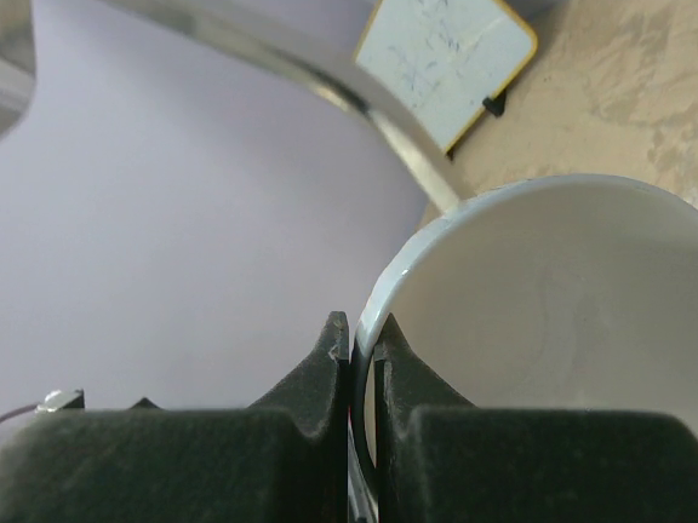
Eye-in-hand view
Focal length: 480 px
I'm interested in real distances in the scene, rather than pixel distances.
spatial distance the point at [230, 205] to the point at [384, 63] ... 13.4 in
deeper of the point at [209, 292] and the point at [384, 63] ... the point at [209, 292]
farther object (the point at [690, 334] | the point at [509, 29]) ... the point at [509, 29]
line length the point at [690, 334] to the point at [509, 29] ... 21.0 in
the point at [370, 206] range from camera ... 33.5 in
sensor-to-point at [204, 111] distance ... 31.1 in
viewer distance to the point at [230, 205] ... 32.2 in
